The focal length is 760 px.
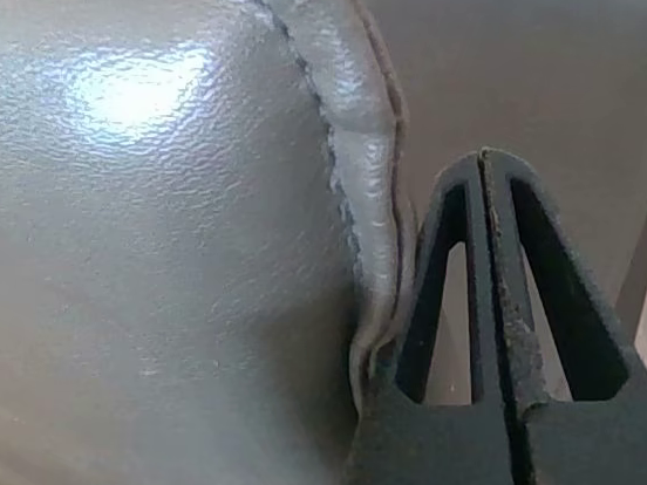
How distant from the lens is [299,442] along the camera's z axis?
12.7 cm

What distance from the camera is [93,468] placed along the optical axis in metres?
0.169

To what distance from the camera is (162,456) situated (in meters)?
0.149

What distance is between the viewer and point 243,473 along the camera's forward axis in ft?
0.460
